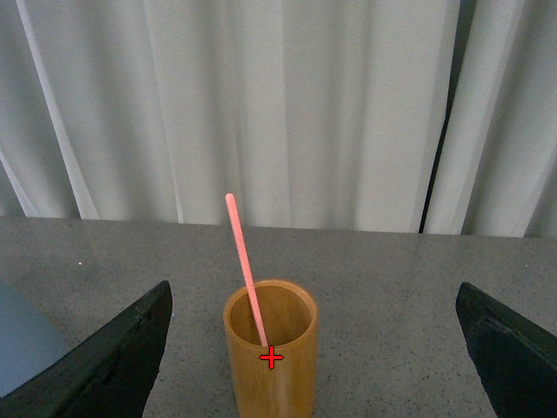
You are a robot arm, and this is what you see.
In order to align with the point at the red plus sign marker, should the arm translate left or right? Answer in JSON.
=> {"result": "left"}
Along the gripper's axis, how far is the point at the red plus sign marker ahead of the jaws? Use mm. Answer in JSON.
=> {"result_mm": 94}
